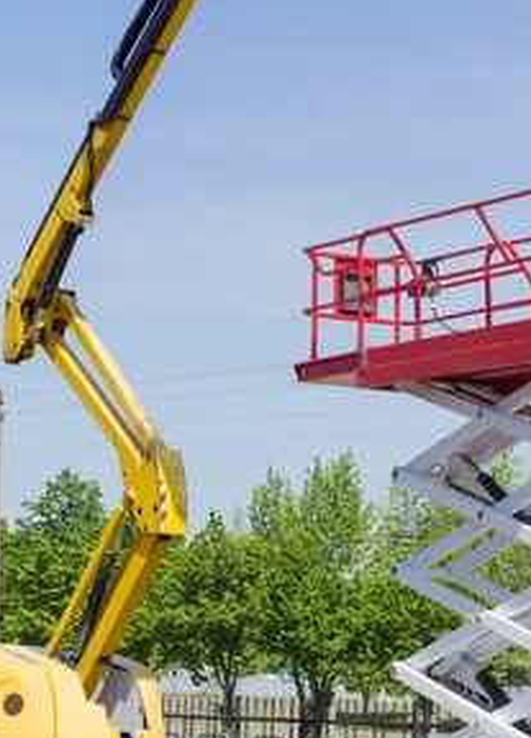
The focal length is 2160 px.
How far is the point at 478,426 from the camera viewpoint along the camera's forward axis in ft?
54.7

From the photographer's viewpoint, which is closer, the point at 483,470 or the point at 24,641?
the point at 483,470

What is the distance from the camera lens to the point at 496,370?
16.5 meters

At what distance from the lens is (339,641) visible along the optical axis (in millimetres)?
51097

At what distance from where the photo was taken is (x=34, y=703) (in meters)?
19.9

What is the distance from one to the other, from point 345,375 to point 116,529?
3.93 m

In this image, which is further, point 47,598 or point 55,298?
point 47,598

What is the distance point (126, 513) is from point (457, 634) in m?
5.01

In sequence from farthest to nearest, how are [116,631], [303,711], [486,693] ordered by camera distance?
[303,711] > [116,631] > [486,693]

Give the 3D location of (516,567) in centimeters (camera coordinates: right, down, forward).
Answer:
(658, 521, 5708)

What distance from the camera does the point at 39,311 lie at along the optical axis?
21.7 m

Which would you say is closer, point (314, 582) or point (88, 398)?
point (88, 398)

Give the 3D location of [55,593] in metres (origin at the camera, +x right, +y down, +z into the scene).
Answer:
(-5.16, 5.50, 53.10)

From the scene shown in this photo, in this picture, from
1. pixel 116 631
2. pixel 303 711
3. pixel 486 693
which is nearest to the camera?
pixel 486 693

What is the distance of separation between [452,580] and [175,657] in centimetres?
3742

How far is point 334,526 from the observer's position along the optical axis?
252 feet

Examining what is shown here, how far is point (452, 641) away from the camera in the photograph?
1656 centimetres

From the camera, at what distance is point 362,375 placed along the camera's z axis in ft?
57.3

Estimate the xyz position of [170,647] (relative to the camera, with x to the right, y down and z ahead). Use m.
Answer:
(-2.38, 6.97, 54.34)

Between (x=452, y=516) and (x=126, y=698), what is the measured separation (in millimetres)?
42152

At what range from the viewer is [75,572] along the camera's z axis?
175 ft

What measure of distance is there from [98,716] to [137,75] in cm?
601

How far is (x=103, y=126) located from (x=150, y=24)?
1213mm
